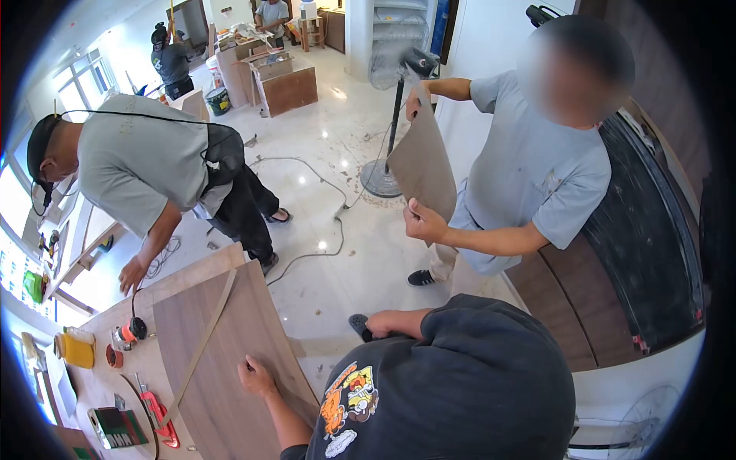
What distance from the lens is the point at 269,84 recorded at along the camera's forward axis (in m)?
2.055

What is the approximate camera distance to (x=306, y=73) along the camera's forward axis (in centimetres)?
216.7

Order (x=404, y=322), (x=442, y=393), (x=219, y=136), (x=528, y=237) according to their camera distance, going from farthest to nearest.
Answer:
(x=219, y=136) → (x=404, y=322) → (x=528, y=237) → (x=442, y=393)

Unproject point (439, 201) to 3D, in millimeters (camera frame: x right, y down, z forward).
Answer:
(183, -69, 521)

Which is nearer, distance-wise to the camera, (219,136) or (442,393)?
(442,393)

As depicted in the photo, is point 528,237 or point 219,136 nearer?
point 528,237

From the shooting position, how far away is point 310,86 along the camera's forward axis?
236.6 cm

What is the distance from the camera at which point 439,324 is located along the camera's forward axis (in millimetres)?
368

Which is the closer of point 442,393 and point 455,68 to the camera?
point 442,393

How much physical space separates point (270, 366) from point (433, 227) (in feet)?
1.798

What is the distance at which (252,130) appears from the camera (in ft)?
7.364

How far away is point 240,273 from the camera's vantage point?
656 millimetres

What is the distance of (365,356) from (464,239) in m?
0.309

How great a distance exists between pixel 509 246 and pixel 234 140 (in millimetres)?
889

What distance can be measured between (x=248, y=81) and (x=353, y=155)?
1765 millimetres

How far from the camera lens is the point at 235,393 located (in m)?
0.477

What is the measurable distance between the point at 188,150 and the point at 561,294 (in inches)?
73.69

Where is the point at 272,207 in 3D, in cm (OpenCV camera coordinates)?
(-52.9, -15.3, 137.1)

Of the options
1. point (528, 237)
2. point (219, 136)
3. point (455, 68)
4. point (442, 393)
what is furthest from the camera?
point (455, 68)

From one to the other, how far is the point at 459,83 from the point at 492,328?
2.461ft

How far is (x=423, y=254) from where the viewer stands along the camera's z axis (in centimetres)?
164.1

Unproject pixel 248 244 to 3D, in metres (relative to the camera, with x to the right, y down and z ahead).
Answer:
(-0.558, 0.061, 1.099)

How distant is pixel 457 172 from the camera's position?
4.409ft
